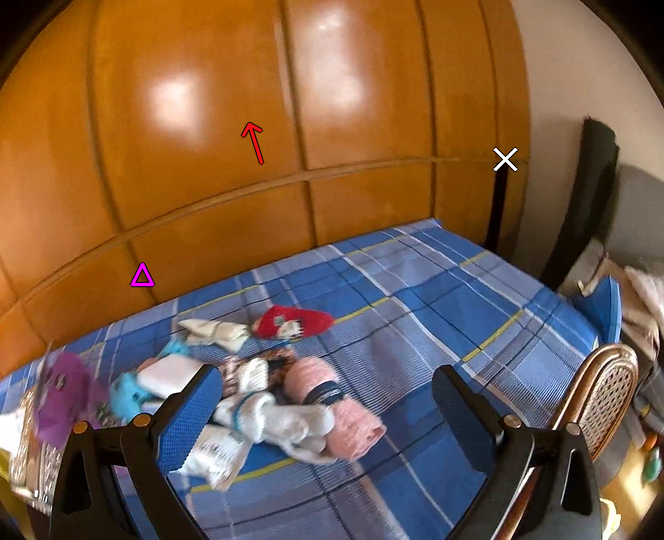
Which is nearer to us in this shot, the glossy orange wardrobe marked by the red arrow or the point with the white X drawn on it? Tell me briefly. The glossy orange wardrobe marked by the red arrow is nearer the lens.
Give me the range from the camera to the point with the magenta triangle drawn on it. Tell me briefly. Estimated at 42.0 centimetres.
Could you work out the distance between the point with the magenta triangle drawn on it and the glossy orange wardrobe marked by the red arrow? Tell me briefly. I get 35.9 centimetres.
